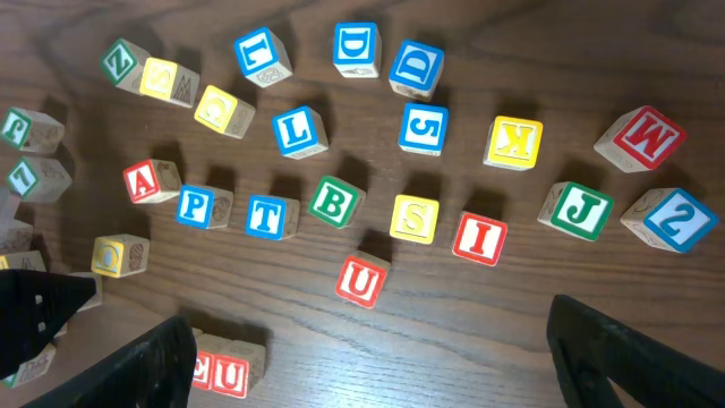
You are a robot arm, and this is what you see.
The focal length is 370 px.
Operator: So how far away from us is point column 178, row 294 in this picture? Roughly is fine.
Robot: Its depth is about 33 centimetres.
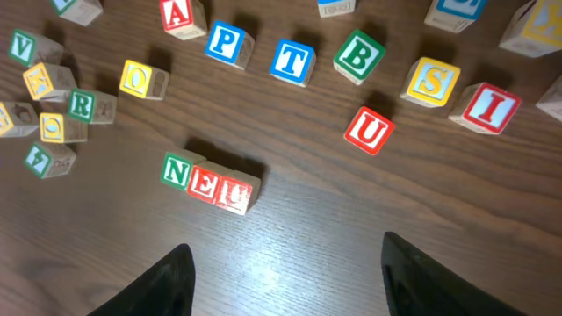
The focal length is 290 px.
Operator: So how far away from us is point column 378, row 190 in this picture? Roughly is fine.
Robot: Its depth is about 26 centimetres.
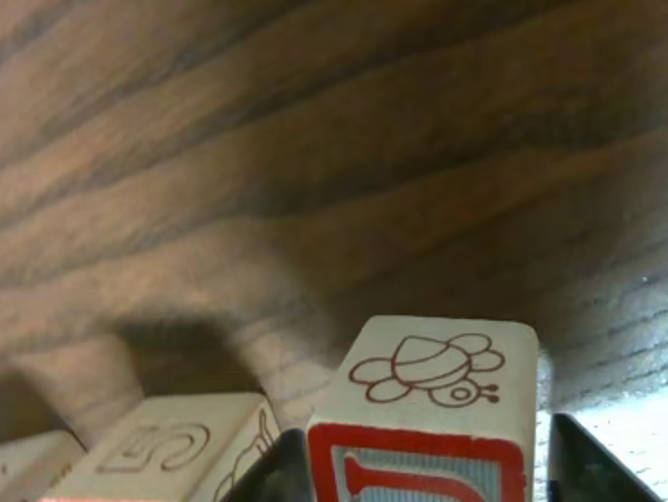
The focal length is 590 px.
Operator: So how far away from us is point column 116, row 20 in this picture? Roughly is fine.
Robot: Its depth is about 10 centimetres.
